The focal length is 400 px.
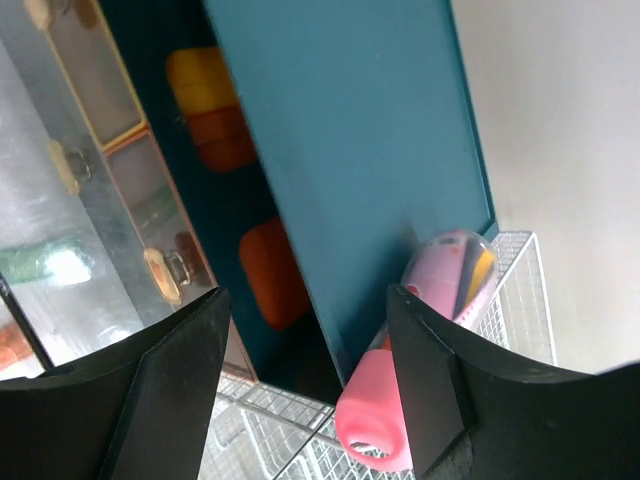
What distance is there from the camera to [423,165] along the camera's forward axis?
0.855ft

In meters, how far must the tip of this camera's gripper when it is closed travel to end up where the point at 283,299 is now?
0.12

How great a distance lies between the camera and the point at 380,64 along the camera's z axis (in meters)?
0.23

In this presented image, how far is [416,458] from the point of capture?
0.343 ft

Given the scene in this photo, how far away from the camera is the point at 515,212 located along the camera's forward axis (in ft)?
1.30

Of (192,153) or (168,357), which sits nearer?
(168,357)

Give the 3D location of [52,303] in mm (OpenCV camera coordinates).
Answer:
(-207, 47, 300)

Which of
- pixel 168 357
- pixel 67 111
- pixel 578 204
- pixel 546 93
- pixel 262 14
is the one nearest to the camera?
pixel 168 357

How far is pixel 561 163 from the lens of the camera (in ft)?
1.14

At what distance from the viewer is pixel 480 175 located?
1.085 ft

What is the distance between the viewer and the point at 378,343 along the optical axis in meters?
0.19

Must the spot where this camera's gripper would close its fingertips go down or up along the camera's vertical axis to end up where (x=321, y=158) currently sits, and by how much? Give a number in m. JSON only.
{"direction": "up", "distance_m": 0.059}

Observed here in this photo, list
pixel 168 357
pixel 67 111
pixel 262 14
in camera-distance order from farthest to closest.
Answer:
pixel 67 111, pixel 262 14, pixel 168 357

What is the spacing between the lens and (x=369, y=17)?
0.726ft

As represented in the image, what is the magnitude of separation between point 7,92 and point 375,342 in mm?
314

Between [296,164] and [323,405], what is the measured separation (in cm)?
12.9

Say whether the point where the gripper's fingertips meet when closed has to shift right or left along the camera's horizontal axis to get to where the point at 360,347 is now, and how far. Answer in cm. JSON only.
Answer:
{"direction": "right", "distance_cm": 2.5}

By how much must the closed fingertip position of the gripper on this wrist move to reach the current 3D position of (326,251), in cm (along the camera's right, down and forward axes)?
(0.7, -1.5, 3.6)

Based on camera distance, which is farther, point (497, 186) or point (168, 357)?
point (497, 186)

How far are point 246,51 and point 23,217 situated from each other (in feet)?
0.79

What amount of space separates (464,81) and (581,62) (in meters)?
0.09

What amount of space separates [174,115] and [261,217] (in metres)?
0.08

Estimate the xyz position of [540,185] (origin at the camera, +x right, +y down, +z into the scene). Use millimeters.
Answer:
(205, -54, 368)

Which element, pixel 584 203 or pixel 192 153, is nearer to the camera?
pixel 192 153

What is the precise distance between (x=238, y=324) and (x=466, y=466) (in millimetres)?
182

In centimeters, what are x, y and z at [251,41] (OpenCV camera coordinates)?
(-2.8, -8.1, 15.8)

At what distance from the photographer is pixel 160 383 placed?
85 mm
